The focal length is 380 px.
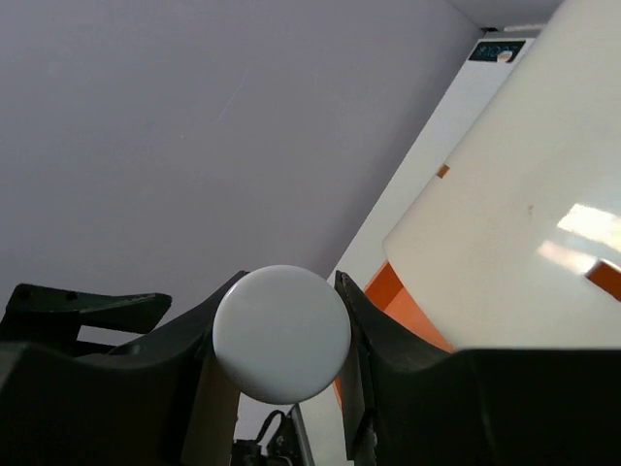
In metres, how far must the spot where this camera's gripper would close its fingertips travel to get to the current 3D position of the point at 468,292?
0.073

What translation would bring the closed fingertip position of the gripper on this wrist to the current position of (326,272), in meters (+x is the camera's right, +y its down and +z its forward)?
(0.040, 0.056, 0.674)

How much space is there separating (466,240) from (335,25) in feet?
1.871

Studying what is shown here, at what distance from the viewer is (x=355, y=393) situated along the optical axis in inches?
3.43

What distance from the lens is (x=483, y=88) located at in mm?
579

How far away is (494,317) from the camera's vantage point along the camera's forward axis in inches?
5.79

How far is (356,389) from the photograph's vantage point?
0.087 metres

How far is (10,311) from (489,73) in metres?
0.658

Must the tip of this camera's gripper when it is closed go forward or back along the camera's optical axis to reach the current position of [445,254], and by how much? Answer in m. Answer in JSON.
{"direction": "forward", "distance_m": 0.025}

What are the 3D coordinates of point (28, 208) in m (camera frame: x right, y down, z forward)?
(-0.472, -0.051, 0.628)

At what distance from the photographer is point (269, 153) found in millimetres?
684

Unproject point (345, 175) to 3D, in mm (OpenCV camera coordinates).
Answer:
(68, -123, 737)

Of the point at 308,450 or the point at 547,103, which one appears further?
the point at 308,450

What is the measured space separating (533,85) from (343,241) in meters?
0.633

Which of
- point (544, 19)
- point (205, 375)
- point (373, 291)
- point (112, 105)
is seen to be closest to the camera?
point (205, 375)

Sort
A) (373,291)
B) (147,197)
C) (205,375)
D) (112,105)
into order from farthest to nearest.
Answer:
(147,197) > (112,105) > (373,291) > (205,375)

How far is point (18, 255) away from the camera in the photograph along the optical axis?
2.156 feet

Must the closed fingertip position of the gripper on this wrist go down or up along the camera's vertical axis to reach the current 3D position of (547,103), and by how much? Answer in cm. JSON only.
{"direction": "up", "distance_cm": 7.4}

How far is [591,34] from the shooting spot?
15.5cm

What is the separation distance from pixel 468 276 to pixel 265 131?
564 millimetres

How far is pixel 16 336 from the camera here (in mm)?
265

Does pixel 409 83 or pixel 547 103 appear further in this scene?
pixel 409 83

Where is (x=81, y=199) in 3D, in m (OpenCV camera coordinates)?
(-0.390, -0.067, 0.642)

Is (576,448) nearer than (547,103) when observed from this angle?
Yes

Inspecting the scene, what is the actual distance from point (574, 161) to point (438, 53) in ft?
2.069

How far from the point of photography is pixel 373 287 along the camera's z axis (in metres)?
0.296

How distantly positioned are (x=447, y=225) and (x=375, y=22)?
1.884 feet
